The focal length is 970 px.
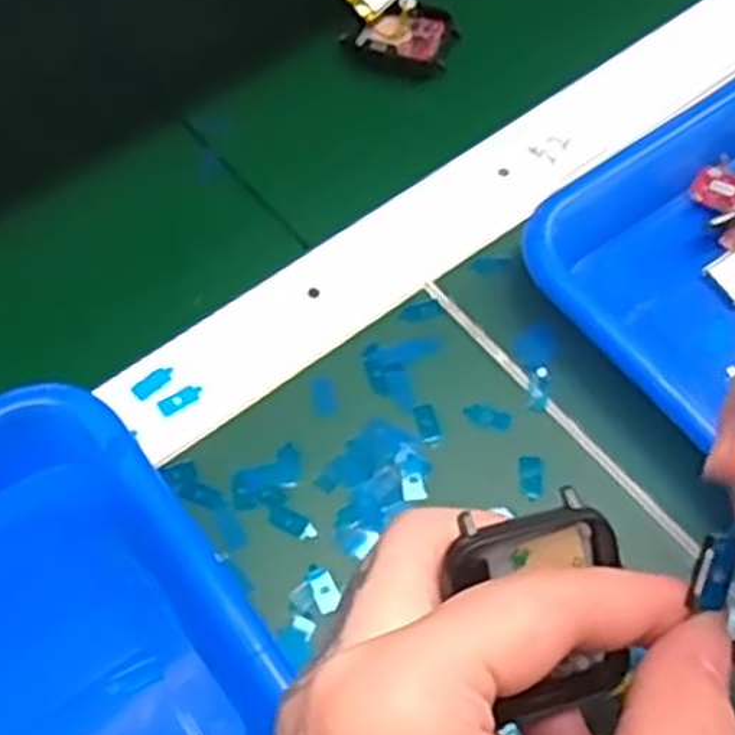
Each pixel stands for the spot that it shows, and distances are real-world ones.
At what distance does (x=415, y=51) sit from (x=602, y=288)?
0.142 meters

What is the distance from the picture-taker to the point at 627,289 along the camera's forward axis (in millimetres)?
382

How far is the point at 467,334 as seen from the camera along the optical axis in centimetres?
37.1

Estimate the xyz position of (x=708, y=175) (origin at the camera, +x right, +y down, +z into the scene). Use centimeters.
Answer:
(13.6, -7.6, 39.7)

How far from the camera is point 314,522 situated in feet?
1.094

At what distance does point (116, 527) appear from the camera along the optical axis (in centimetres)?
31.2

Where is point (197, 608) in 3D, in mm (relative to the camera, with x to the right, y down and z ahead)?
(-54, 76, 300)

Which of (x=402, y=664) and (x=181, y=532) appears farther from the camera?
(x=181, y=532)

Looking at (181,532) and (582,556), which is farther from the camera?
(181,532)

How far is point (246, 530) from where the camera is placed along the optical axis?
0.332m

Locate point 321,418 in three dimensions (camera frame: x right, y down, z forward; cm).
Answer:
(-1.7, 1.9, 35.4)

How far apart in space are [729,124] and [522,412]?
16.7 cm

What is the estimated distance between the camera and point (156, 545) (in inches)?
11.96

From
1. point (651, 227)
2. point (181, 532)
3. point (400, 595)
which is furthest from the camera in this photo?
point (651, 227)

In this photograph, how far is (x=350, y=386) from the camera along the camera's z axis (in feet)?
1.183

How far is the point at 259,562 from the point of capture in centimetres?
32.8

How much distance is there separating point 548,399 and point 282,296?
0.357 ft

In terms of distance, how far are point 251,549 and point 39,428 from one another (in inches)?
3.22

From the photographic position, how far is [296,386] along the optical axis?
0.362 metres

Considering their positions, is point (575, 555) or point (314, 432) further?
point (314, 432)

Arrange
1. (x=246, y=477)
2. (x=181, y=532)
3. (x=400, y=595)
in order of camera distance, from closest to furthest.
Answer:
1. (x=400, y=595)
2. (x=181, y=532)
3. (x=246, y=477)

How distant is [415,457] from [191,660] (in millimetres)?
105

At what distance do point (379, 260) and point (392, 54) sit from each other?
109 mm
